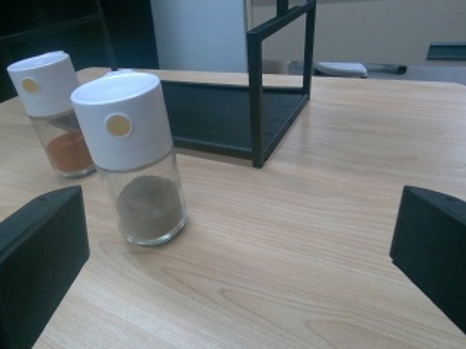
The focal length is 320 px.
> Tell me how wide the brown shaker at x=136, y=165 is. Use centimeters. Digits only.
6.2
